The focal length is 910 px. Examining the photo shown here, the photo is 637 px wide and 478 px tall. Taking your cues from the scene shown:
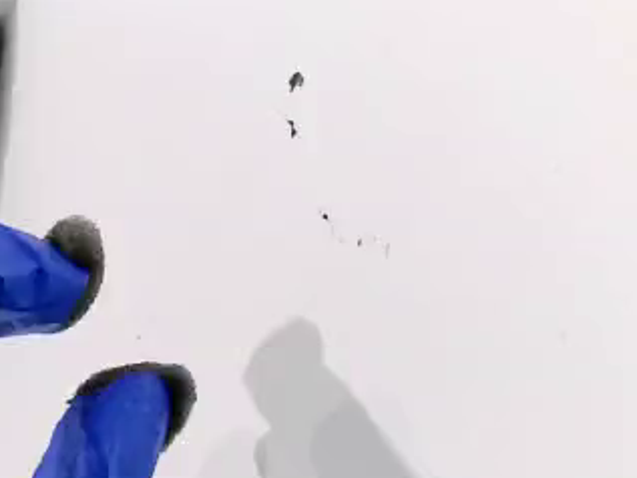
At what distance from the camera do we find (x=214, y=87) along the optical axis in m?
0.176

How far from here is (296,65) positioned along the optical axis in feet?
0.515

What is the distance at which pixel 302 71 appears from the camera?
15.6cm

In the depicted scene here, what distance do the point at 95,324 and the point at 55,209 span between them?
0.132 feet

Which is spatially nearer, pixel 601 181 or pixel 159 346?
pixel 601 181

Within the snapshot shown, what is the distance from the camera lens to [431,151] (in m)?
0.130

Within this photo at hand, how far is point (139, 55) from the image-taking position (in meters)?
0.200

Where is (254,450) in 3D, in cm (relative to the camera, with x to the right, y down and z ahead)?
(-1.1, 3.5, 14.9)

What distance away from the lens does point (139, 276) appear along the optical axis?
0.185 metres

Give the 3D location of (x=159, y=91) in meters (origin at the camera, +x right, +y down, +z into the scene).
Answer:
(-0.033, -0.031, 0.191)

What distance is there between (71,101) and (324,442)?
0.125 m

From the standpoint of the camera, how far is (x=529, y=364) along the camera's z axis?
0.113 meters

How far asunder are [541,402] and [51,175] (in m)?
0.153

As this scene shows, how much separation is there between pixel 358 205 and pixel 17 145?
0.140 meters

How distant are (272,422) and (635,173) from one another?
7.0cm

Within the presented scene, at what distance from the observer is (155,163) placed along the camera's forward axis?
0.188m

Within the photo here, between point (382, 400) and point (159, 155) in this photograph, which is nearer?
point (382, 400)

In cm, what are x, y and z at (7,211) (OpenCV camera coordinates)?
(-8.5, -0.8, 24.3)

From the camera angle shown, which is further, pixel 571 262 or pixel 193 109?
pixel 193 109

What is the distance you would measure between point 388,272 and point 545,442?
0.113 feet

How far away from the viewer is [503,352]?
0.379 ft
